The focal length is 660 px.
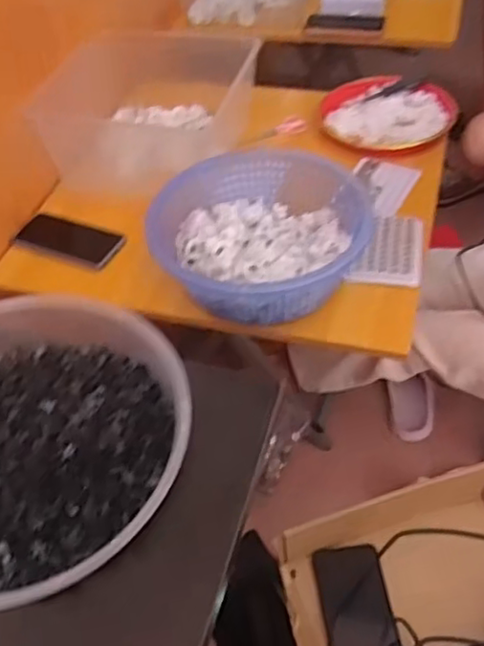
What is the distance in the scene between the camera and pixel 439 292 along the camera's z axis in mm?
1090

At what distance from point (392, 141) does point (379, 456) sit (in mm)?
585

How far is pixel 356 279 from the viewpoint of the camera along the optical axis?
2.859 feet

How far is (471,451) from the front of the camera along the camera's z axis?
127.1 cm

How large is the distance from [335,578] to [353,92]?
0.83 metres

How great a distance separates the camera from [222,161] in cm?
93.4

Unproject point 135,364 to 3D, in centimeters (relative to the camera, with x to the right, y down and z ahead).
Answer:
(-7.7, 3.0, 47.8)

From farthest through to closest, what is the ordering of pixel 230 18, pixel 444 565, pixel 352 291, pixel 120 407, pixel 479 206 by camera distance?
1. pixel 479 206
2. pixel 230 18
3. pixel 352 291
4. pixel 444 565
5. pixel 120 407

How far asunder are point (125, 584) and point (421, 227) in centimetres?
69.8

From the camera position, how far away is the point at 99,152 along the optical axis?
110.3cm

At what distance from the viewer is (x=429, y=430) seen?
1.30 metres

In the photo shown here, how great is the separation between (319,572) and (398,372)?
46.3cm

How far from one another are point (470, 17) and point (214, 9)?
81.6cm

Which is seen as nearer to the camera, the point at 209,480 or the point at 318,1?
the point at 209,480

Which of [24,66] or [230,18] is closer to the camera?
[24,66]

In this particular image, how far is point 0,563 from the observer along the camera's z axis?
0.38 meters

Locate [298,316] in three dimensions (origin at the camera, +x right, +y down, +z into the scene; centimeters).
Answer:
(7.2, -0.8, 84.1)

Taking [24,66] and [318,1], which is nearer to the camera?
[24,66]

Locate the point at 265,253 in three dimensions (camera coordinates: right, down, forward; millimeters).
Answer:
(29, -86, 824)

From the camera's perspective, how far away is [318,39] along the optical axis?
1.43m

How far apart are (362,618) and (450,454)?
1.980 feet

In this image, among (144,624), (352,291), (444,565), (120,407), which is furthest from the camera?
(352,291)

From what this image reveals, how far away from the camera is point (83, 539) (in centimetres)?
38.8
